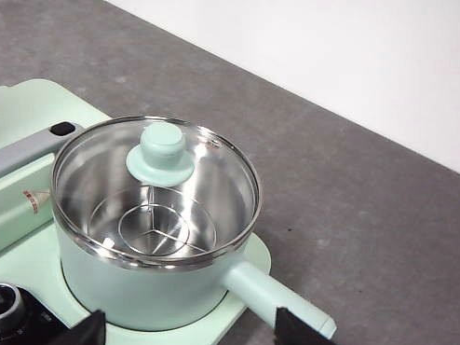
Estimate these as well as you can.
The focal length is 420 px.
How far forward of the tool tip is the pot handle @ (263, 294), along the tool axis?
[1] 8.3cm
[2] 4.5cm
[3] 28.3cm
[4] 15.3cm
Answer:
4
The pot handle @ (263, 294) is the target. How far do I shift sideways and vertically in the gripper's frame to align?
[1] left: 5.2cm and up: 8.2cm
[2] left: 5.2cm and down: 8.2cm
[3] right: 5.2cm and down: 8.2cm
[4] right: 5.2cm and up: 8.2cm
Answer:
3
